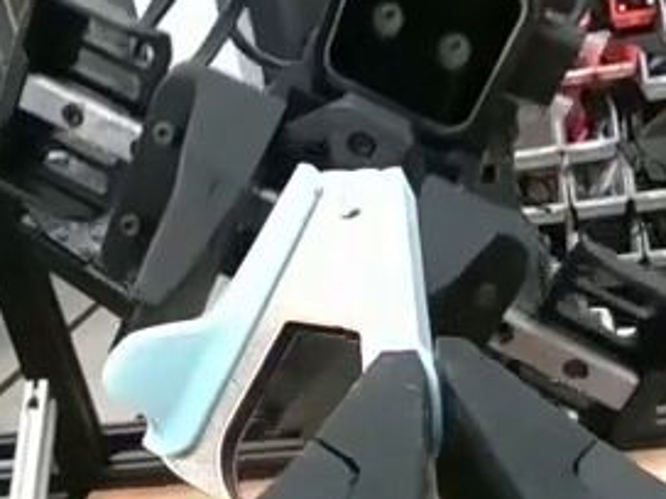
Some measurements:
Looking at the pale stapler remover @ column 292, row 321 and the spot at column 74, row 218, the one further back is the spot at column 74, row 218.
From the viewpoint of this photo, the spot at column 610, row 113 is 2065 millimeters away.
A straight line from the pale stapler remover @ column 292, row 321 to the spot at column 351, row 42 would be 106 millimeters long.
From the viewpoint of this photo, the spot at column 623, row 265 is 194 millimeters away.
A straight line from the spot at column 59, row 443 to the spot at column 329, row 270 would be 585 millimeters long.
